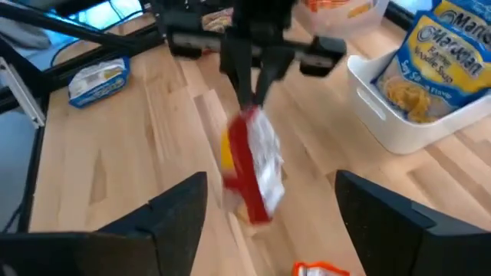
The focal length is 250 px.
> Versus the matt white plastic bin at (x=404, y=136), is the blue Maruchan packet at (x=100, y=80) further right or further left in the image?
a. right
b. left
b
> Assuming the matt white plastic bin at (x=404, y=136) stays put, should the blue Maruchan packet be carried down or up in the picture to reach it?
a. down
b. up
a
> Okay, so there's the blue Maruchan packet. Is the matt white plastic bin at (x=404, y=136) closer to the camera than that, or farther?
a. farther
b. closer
b
